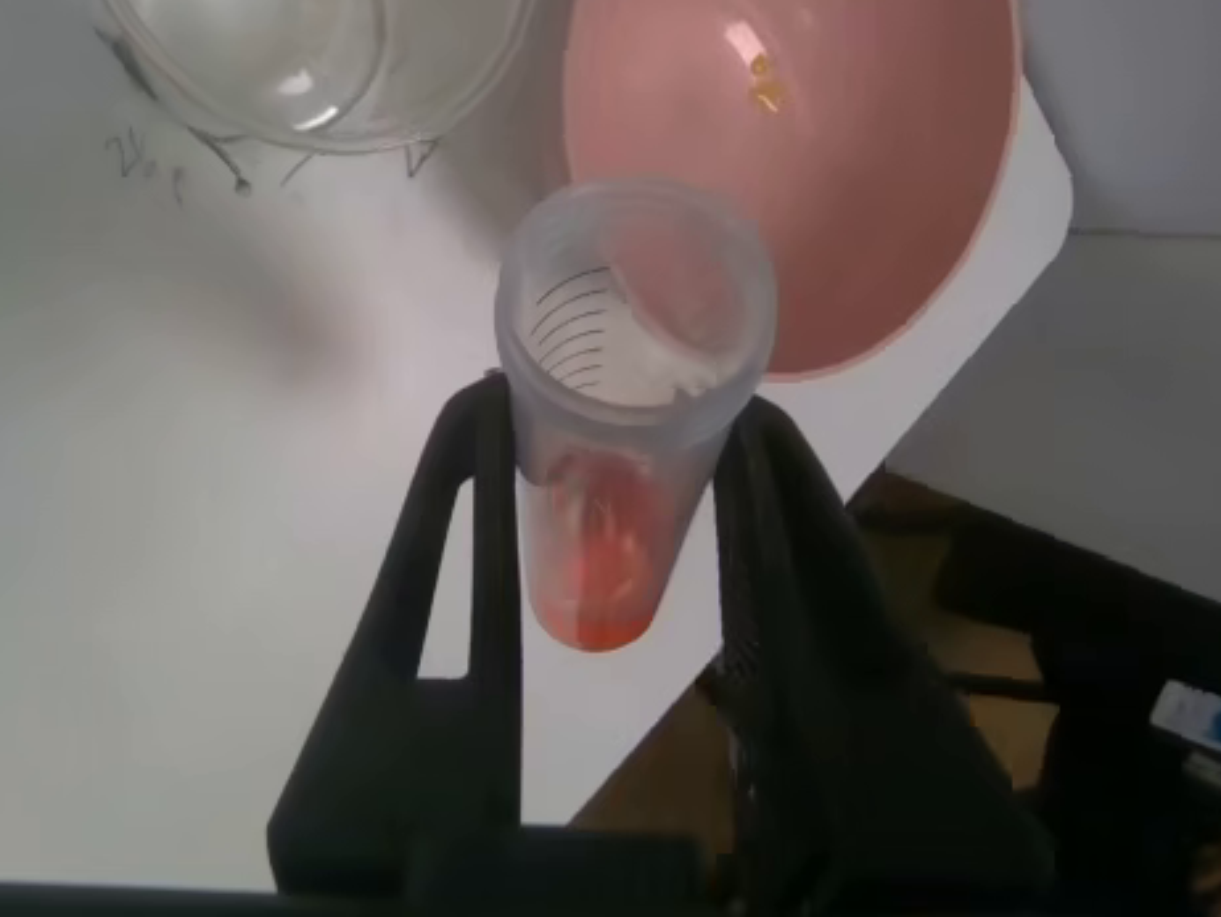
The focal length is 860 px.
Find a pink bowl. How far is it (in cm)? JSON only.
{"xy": [791, 85], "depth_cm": 29.0}
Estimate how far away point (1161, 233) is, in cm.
36.4
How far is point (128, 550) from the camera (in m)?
0.261
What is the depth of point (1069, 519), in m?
0.667
